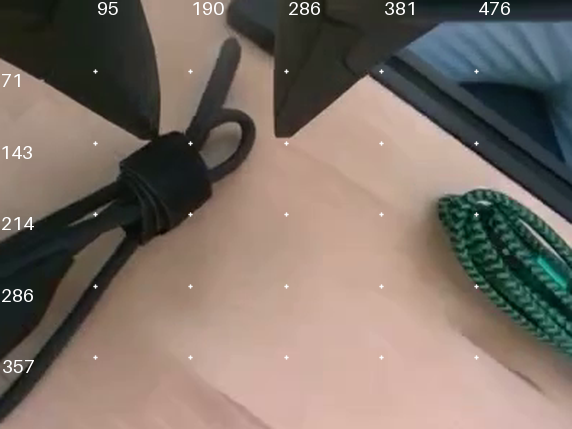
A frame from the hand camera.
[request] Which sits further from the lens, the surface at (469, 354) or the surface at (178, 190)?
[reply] surface at (469, 354)
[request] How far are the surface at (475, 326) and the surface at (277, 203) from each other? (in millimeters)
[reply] 63
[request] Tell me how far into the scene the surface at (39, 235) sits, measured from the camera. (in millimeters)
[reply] 89
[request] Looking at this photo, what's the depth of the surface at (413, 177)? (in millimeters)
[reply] 142
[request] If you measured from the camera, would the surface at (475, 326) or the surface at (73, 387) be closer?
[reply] surface at (73, 387)
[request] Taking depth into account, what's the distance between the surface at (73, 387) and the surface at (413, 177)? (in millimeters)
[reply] 105
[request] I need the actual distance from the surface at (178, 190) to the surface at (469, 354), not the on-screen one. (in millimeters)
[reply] 86
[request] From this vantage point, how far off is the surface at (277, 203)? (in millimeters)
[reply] 123
